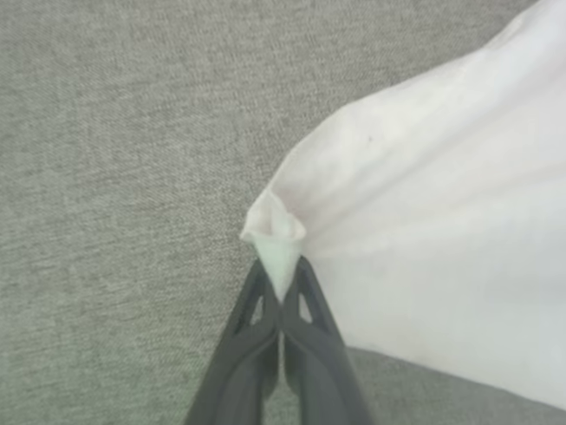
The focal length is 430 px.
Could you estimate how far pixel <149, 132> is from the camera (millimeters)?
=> 133 millimeters
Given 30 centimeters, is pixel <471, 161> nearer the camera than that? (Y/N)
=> Y
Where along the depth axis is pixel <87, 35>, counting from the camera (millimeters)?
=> 142 millimeters
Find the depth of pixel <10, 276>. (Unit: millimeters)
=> 123 millimeters
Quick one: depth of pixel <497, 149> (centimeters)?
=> 12.5 centimeters
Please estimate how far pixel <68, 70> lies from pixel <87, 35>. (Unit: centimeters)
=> 1.4 centimeters
